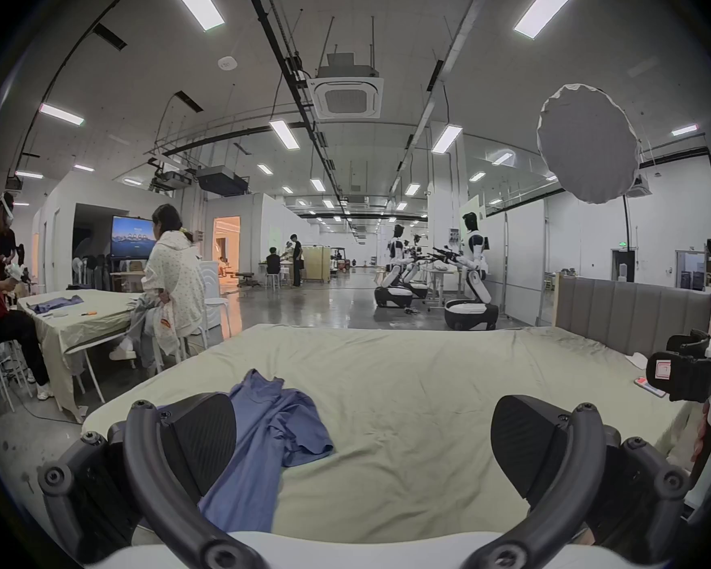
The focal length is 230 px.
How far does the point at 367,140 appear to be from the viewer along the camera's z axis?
684.9 cm

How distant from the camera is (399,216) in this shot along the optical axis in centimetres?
829.3

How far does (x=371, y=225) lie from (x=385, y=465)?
339.17 inches

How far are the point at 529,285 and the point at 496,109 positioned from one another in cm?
516.6

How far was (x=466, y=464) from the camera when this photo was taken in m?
0.31

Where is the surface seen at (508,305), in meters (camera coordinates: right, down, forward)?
(2.518, 0.348, 3.229)

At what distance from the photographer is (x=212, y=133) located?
5073 millimetres

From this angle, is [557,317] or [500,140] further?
[500,140]

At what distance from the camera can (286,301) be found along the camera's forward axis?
492.1 centimetres

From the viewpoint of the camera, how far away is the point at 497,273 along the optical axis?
3.56m

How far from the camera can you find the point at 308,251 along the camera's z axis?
808.0cm

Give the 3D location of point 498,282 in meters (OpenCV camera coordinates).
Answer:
(2.515, -0.037, 3.541)

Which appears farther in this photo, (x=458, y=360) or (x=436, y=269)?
(x=436, y=269)

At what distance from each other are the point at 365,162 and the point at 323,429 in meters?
9.24

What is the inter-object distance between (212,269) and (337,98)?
2.97m

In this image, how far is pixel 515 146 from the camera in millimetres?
5767

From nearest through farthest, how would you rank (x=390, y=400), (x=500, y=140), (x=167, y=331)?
1. (x=390, y=400)
2. (x=167, y=331)
3. (x=500, y=140)

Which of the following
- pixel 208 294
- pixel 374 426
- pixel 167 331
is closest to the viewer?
pixel 374 426

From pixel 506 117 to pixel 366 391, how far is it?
754.9cm

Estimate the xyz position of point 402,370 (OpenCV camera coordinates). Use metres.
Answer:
(0.163, 0.301, 0.754)

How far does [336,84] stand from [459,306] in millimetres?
3457

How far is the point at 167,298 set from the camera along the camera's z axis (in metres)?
0.98

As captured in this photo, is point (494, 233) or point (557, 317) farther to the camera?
point (494, 233)
